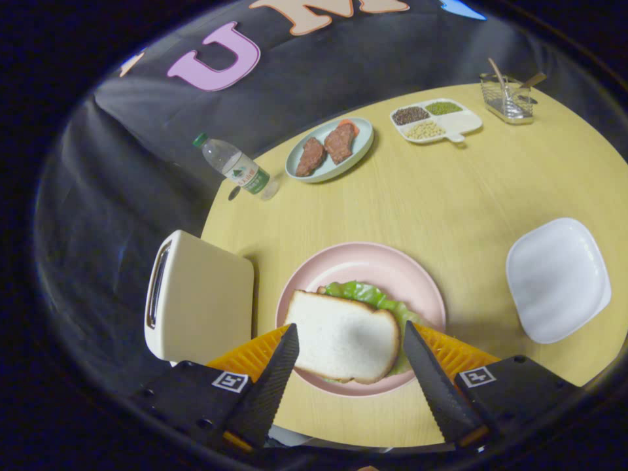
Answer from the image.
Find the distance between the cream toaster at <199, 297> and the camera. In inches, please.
Approximately 10 in
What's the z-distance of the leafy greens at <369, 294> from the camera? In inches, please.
Approximately 9 in
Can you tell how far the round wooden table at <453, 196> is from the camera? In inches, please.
Approximately 10 in
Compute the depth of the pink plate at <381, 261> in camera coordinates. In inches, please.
Approximately 10 in
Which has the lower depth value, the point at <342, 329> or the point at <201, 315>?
The point at <342, 329>
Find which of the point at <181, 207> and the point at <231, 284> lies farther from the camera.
The point at <181, 207>
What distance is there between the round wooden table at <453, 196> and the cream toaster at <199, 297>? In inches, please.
Approximately 15 in
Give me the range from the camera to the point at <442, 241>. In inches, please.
Approximately 9 in
